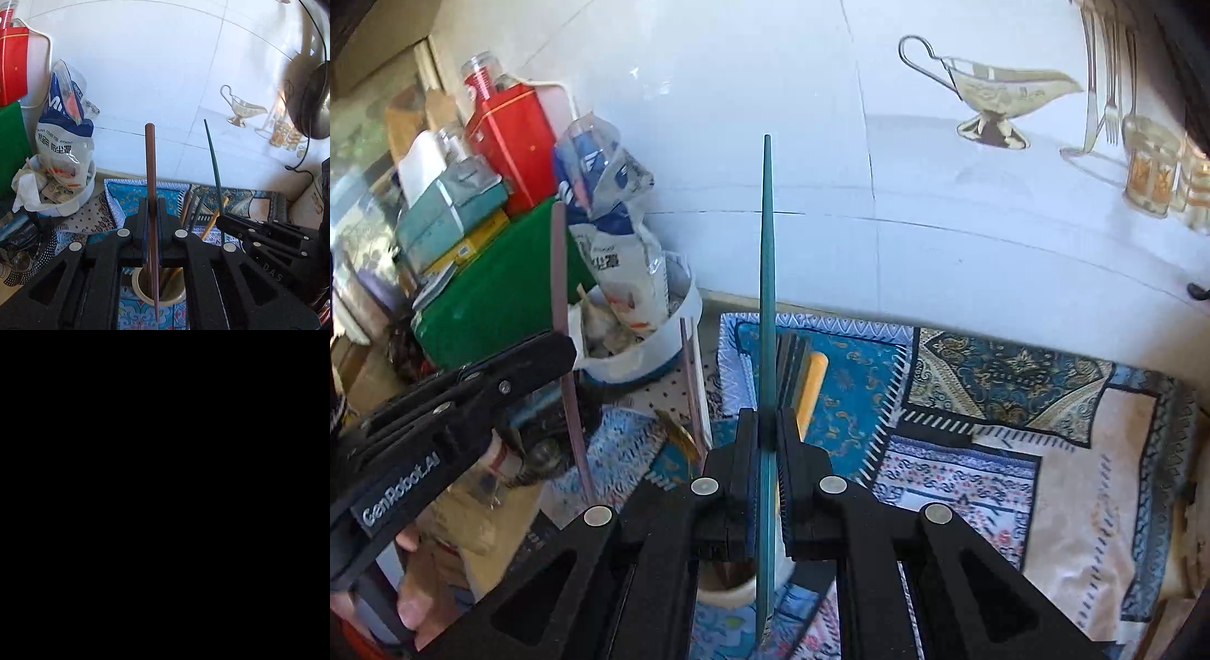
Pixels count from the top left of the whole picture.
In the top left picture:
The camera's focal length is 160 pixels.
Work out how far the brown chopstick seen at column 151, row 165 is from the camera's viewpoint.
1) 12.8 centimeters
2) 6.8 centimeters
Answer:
1
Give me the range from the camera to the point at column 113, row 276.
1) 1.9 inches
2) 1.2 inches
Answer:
1
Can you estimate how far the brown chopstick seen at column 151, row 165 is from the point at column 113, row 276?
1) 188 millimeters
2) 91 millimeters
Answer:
2
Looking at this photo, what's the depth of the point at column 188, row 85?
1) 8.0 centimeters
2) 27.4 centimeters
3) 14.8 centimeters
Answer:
2
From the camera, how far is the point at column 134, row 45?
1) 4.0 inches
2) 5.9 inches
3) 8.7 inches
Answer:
3
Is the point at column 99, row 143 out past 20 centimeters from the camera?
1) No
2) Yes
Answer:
2
